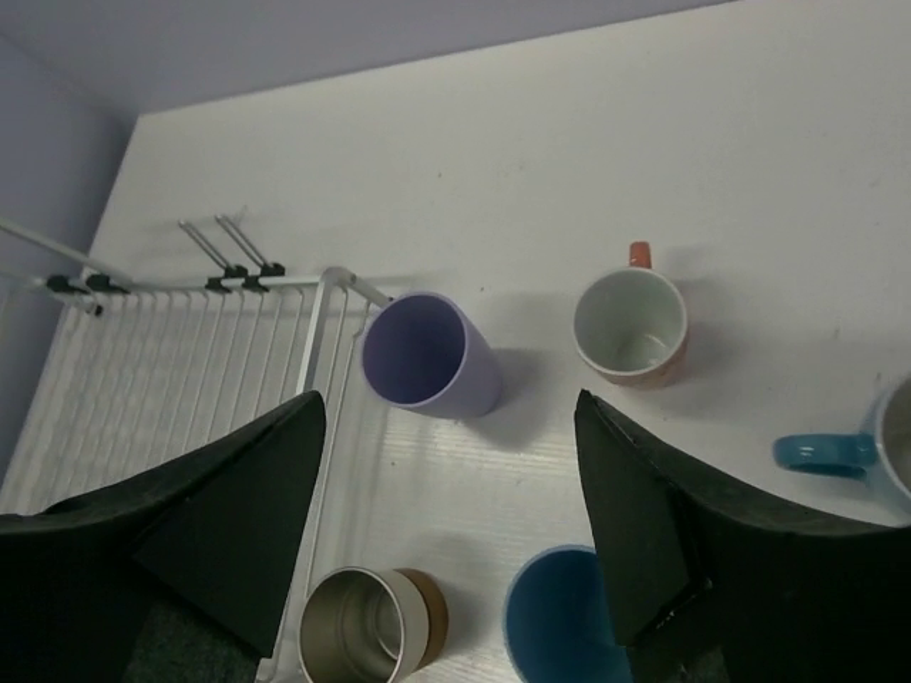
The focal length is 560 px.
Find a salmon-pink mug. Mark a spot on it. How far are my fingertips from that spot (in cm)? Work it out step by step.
Where the fingertips would meet: pixel (447, 407), depth: about 14.9 cm
Salmon-pink mug: pixel (631, 323), depth: about 38.8 cm
Ahead = object depth - fingertip depth = 38.8 - 14.9 = 23.9 cm
Right of the fingertips: about 11.9 cm
Down from the fingertips: about -2.8 cm
Total distance = sqrt(ahead^2 + right^2 + down^2) = sqrt(23.9^2 + 11.9^2 + (-2.8)^2) = 26.8 cm
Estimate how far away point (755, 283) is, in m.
0.393
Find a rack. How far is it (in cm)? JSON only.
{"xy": [160, 366], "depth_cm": 59.6}
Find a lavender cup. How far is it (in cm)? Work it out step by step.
Position in the image: (429, 362)
Edge pixels: (379, 313), (481, 415)
Span in pixels = sqrt((481 - 379)^2 + (415 - 313)^2) = 144 px
True span: about 10.8 cm
Depth = focal length * true span / span in pixels = 560 * 10.8 / 144 = 42.0 cm
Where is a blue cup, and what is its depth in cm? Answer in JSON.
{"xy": [558, 629], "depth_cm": 33.1}
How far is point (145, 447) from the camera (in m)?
0.567
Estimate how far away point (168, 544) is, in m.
0.073
